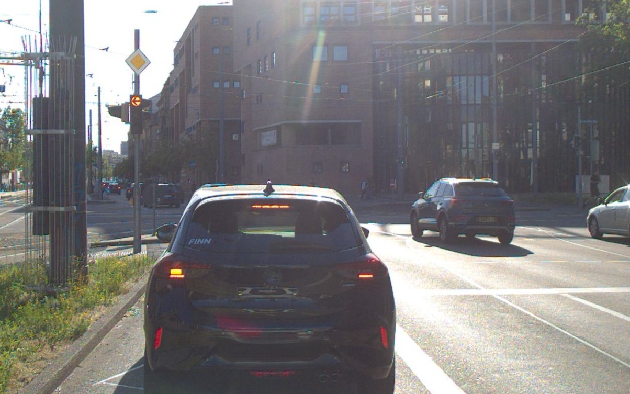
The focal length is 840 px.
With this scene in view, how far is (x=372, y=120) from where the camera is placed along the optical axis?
74828 mm

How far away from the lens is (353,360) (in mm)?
5299

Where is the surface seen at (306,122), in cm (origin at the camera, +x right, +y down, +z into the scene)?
(-76, -626, 7472)

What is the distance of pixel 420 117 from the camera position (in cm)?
7350

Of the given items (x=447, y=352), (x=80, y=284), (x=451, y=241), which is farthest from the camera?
(x=451, y=241)

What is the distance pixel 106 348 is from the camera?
7639mm

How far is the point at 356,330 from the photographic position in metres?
5.31

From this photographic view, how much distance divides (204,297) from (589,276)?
32.5 ft

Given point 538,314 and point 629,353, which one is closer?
point 629,353

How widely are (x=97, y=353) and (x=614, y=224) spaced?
18742mm

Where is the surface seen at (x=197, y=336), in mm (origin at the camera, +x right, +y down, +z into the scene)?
(-751, 846, 5379)

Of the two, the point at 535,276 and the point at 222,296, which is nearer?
the point at 222,296

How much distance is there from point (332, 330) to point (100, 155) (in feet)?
242

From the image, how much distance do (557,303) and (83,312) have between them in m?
5.78

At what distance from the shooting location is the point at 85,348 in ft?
23.4

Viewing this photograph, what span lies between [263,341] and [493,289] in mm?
7499

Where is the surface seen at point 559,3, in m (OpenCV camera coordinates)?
(21.82, -16.51, 76.12)

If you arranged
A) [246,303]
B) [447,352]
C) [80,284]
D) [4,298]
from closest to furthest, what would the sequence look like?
[246,303], [447,352], [4,298], [80,284]

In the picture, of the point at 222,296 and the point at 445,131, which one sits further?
the point at 445,131

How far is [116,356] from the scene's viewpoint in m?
7.33

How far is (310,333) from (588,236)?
67.1 feet

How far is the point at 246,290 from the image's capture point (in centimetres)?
525

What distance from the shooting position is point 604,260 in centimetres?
1651
